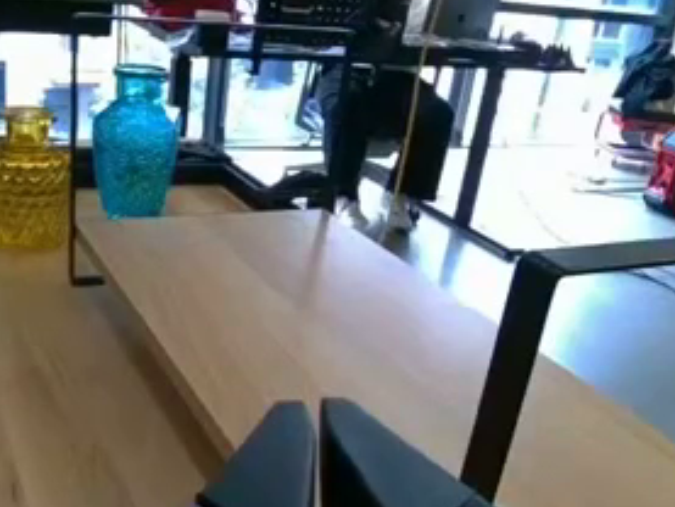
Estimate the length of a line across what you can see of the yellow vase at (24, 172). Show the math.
Actual size ~ 11.2 cm
Opposite edges: (24, 108), (24, 249)
Size in pixels = 249 - 108 = 141 px
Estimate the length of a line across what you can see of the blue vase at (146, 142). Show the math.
Actual size ~ 6.8 cm
Opposite edges: (93, 142), (176, 142)
Size in pixels = 176 - 93 = 83 px
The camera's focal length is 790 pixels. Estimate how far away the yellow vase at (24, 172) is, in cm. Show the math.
Distance = focal length * actual size / size in pixels = 790 * 11.2 / 141 = 62.8 cm
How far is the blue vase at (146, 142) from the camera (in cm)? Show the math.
Distance = focal length * actual size / size in pixels = 790 * 6.8 / 83 = 64.7 cm
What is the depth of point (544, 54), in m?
2.998
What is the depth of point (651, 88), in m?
4.602
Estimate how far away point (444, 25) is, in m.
2.968
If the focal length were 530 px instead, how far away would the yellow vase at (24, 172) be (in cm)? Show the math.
Distance = focal length * actual size / size in pixels = 530 * 11.2 / 141 = 42.1 cm
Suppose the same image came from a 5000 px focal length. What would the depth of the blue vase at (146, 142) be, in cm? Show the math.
Distance = focal length * actual size / size in pixels = 5000 * 6.8 / 83 = 409.6 cm
